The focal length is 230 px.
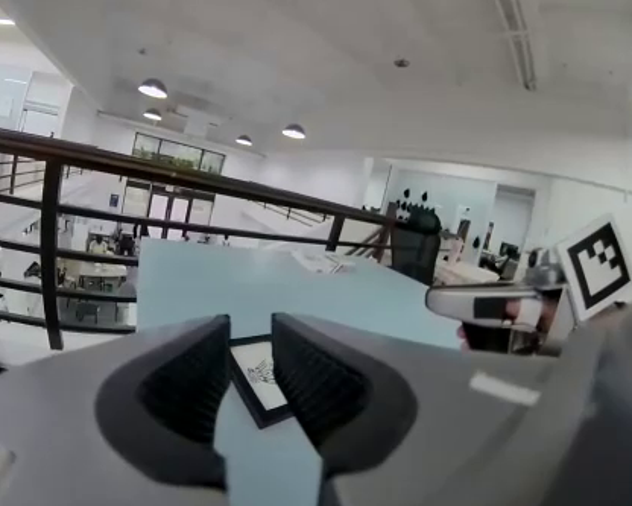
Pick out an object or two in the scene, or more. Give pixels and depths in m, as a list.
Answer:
- black metal railing (50, 260): 0.491 m

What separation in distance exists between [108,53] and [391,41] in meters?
5.224

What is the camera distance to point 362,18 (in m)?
2.184

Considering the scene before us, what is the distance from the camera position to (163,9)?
5.387ft

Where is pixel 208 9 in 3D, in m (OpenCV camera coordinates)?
(-1.334, -3.496, 1.882)

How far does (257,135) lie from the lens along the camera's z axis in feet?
20.268

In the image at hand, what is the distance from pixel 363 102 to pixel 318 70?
1.322 metres

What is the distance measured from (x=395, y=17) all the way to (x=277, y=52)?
209.5 cm

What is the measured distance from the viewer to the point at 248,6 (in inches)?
76.68

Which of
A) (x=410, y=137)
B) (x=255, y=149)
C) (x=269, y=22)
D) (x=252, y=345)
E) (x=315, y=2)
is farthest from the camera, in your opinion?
(x=255, y=149)

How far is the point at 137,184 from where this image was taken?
5369 millimetres

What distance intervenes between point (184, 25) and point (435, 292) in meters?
4.550

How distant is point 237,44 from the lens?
9.068 ft

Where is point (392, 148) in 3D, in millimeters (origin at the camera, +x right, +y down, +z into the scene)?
(1511, -1881, 4040)

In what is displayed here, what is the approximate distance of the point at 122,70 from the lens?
281.5cm

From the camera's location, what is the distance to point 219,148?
604.2 cm

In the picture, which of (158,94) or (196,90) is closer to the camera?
(158,94)

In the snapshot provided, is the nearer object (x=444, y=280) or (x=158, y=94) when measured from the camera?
(x=444, y=280)
